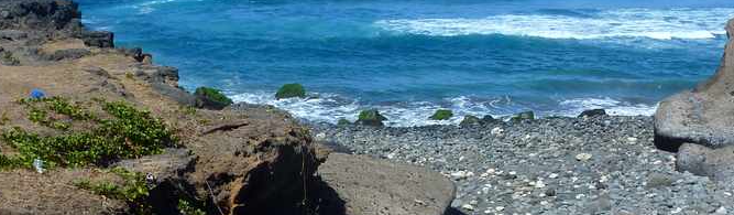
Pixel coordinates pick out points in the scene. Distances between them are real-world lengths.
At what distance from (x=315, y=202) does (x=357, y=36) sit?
27.5 meters

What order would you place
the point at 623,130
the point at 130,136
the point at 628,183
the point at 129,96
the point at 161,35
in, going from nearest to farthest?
the point at 130,136, the point at 129,96, the point at 628,183, the point at 623,130, the point at 161,35

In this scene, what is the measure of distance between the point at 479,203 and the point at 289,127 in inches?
172

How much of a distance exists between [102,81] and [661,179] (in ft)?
25.4

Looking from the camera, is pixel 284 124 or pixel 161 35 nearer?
pixel 284 124

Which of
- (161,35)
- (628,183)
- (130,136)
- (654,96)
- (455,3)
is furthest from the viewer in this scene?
(455,3)

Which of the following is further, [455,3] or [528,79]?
[455,3]

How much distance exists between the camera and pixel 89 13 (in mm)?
49646

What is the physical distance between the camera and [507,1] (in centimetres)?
5412

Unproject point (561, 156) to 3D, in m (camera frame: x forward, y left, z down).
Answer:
(15.21, -3.30, 0.82)

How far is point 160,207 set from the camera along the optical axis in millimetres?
7535

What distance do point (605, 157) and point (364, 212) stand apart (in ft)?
19.0

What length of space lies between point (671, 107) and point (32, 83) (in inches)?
390

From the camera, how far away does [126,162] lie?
7965 millimetres

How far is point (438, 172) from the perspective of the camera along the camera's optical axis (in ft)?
45.9

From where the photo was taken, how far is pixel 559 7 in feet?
163

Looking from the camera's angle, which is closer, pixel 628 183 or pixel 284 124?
pixel 284 124

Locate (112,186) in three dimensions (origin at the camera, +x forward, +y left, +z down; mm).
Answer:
(7085, 1987, 619)

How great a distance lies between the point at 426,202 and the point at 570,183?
10.2 feet

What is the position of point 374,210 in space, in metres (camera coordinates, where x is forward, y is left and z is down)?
(10.72, -0.09, 1.22)

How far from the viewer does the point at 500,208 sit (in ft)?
40.7

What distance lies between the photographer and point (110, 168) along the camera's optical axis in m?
7.72

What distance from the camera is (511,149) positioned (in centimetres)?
1626
